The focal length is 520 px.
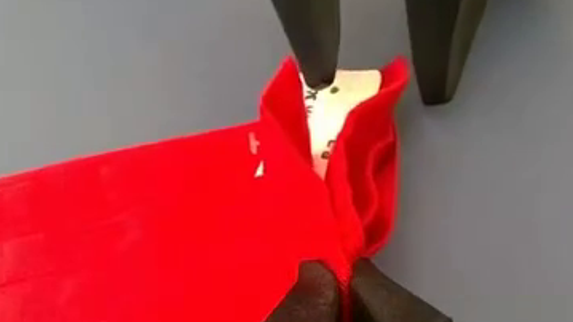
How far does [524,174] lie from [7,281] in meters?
0.177

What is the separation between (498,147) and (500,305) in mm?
61

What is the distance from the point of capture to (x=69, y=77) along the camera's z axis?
0.763 feet

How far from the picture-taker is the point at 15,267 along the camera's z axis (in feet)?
0.561

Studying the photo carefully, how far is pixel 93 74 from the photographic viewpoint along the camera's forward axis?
23.2 centimetres

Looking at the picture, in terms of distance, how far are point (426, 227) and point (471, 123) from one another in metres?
0.049

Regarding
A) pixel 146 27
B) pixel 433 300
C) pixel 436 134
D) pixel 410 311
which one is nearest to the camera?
pixel 410 311

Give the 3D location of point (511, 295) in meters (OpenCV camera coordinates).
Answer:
(0.066, 0.040, 0.148)

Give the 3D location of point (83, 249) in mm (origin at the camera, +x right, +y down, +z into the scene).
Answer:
(-68, 30, 171)

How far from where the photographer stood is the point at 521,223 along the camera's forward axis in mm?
163

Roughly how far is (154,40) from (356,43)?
9.3 cm

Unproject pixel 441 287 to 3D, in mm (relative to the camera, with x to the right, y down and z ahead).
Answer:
(47, 38, 152)

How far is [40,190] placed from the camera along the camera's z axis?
182 millimetres

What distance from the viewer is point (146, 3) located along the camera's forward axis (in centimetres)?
25.9

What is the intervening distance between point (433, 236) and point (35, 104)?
0.565 ft

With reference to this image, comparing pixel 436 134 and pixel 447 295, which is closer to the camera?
pixel 447 295

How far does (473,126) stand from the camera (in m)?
0.190

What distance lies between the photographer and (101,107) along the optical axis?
218 mm

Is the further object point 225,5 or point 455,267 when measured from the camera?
point 225,5

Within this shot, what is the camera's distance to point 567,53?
208 mm

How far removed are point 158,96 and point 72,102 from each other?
1.49 inches

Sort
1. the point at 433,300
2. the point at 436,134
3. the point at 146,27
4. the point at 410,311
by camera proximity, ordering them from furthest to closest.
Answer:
the point at 146,27, the point at 436,134, the point at 433,300, the point at 410,311
